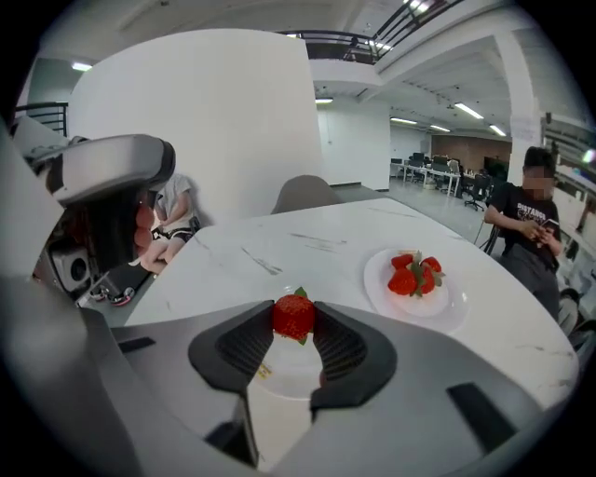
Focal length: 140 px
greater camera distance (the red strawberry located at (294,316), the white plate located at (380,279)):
The white plate.
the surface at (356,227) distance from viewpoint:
31.2 cm.
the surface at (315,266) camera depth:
22.4 cm.
